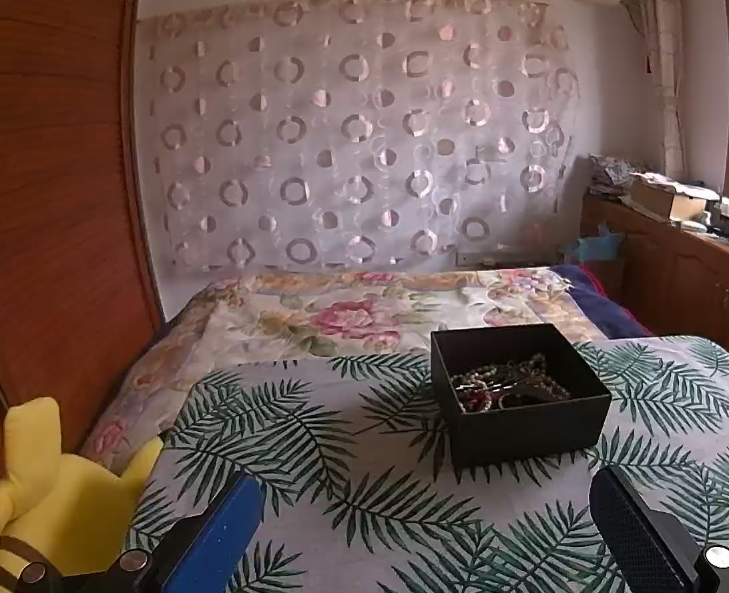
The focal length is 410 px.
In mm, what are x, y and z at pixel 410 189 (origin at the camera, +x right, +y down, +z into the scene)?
(226, -563, 2098)

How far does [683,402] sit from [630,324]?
88.7 centimetres

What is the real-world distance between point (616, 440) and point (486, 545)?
6.45 inches

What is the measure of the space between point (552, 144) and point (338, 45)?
1242 mm

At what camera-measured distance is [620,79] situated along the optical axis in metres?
1.828

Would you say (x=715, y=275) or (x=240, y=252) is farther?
(x=240, y=252)

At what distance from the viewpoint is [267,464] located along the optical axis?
1.032 ft

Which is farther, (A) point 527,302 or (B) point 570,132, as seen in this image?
(B) point 570,132

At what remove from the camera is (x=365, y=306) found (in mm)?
1311

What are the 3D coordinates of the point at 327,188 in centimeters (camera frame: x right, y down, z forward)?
(-20.0, -56.0, 207.7)

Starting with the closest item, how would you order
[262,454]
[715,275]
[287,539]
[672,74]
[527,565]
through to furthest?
[527,565]
[287,539]
[262,454]
[715,275]
[672,74]

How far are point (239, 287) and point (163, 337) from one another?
13.82 inches

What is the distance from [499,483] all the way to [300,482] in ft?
0.507

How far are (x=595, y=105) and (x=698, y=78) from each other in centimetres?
65.6

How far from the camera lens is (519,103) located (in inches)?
74.96

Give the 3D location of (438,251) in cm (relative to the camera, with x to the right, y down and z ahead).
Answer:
(39.8, -25.3, 222.4)

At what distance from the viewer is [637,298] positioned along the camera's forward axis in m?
1.665

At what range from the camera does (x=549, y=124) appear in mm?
1939

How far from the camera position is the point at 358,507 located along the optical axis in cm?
26.8

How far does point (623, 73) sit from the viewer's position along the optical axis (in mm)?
1811

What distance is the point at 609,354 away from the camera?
422 millimetres

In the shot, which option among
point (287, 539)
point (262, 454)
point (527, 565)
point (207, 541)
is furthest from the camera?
point (262, 454)

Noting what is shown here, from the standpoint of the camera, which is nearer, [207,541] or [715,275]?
[207,541]
